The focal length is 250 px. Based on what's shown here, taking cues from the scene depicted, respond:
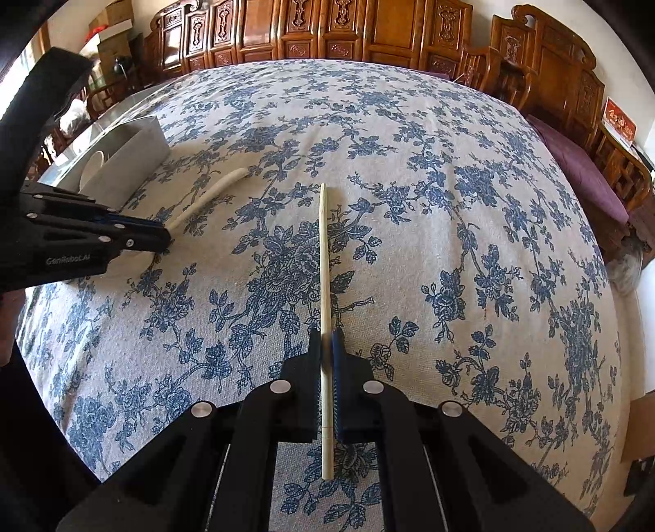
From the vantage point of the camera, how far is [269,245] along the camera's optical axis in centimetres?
16.3

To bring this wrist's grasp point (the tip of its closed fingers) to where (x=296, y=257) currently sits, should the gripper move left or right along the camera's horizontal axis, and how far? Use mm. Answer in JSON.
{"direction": "left", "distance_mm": 20}

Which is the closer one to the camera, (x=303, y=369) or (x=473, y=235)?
(x=303, y=369)

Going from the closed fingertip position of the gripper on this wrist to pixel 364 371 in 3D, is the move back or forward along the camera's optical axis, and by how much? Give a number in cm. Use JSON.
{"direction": "back", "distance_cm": 3.6}

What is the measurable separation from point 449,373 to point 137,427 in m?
0.187

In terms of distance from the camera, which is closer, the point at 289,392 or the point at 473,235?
the point at 289,392

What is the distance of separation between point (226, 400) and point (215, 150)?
9.62 inches

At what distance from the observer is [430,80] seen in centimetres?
39.8

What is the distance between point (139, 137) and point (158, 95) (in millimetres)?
511

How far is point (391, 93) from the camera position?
1.058ft

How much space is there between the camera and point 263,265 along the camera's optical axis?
0.155 metres

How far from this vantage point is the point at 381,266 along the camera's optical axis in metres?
0.154

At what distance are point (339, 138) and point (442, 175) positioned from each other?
0.364 ft

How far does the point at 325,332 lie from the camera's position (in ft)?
0.416

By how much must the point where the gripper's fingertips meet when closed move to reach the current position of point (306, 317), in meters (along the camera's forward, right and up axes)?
(0.009, -0.012, 0.014)

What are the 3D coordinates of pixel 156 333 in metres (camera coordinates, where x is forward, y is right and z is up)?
(0.132, -0.108, -0.036)

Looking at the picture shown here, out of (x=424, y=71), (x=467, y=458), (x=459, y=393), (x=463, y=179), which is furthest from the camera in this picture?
(x=424, y=71)

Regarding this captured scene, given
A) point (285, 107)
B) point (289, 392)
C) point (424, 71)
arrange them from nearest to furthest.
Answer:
point (289, 392), point (285, 107), point (424, 71)

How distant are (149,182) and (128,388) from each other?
214mm

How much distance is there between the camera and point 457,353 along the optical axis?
124 mm

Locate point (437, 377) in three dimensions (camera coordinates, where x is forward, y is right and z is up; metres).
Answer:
(0.118, 0.060, -0.055)

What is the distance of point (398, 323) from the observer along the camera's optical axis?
0.135 metres

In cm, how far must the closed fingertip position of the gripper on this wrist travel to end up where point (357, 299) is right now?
3.2

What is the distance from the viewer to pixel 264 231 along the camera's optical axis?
0.170 meters

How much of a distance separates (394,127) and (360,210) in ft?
0.515

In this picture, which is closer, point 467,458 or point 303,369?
point 467,458

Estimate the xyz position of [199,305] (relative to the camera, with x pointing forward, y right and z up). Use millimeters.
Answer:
(141, -78, -18)
